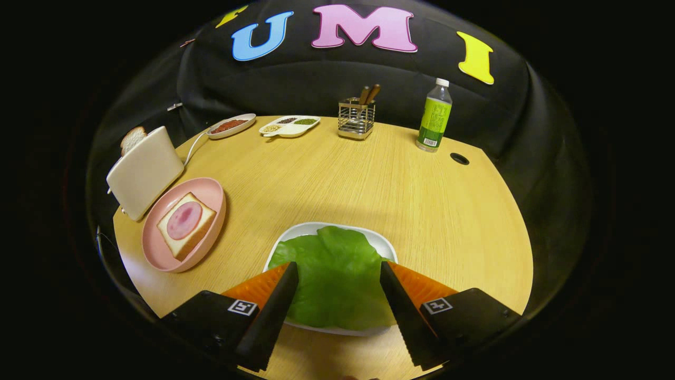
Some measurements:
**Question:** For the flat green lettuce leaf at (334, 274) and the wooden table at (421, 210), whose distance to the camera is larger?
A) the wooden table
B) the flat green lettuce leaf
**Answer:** A

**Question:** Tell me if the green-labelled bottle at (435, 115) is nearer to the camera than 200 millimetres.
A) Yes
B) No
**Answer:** B

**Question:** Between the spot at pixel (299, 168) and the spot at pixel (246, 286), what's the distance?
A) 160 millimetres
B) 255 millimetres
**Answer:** B

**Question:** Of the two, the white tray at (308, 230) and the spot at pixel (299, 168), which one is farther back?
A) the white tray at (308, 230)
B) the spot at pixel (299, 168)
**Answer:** B

